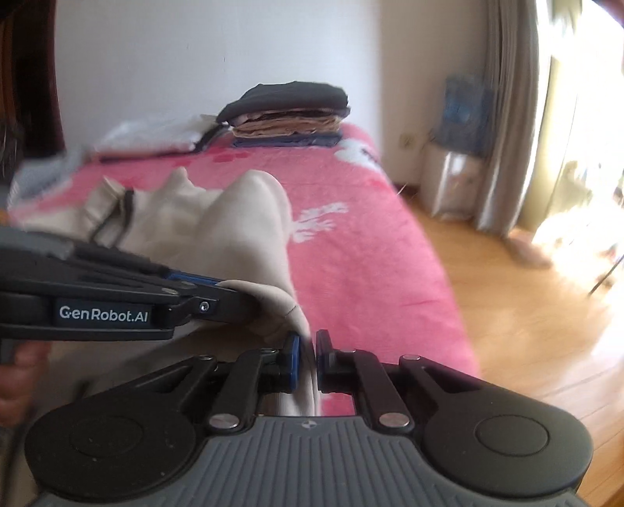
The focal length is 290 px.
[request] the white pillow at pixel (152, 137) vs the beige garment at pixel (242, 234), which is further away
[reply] the white pillow
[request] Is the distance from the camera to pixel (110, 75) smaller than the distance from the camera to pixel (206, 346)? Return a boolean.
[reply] false
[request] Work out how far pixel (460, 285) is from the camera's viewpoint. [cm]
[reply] roughly 101.3 centimeters
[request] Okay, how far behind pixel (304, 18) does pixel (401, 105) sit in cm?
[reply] roughly 28.0 centimeters
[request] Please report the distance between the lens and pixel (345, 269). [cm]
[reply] roughly 24.7 centimeters
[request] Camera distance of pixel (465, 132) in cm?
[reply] roughly 114.0 centimeters
